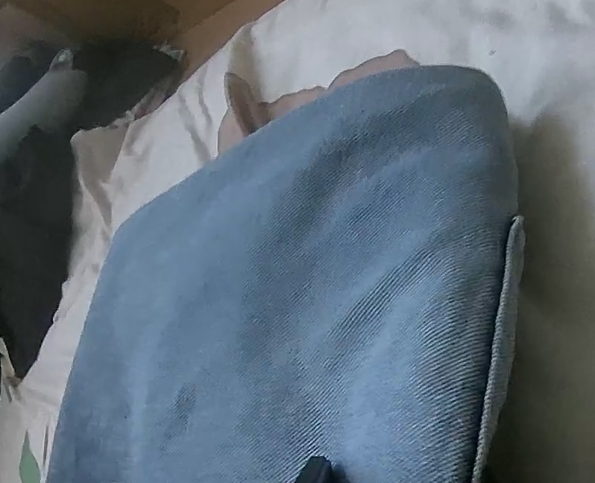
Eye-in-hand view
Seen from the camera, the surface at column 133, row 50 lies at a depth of 665mm.
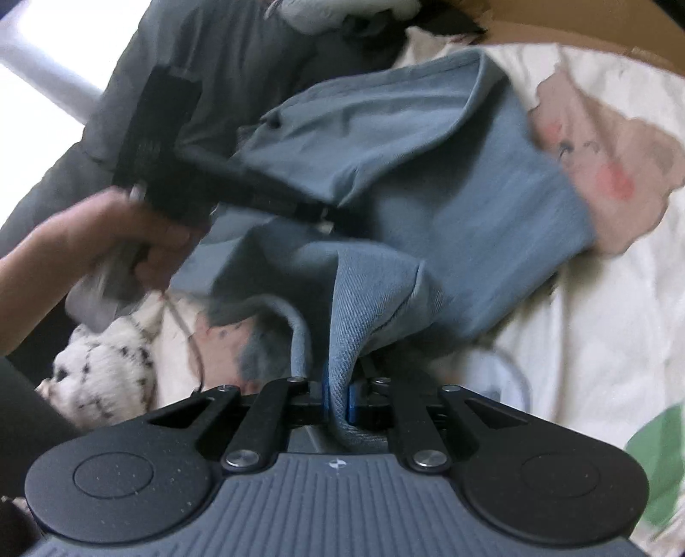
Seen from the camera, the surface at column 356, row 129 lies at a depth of 386mm.
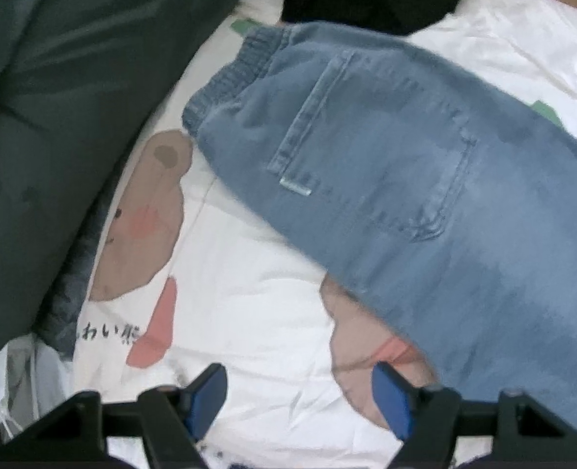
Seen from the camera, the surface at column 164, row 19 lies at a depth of 343mm.
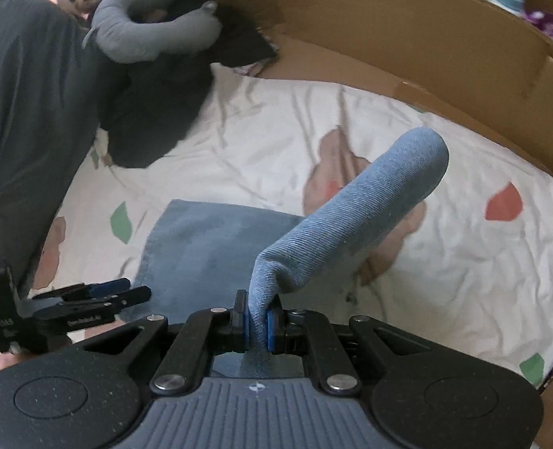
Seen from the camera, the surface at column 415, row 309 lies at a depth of 328mm.
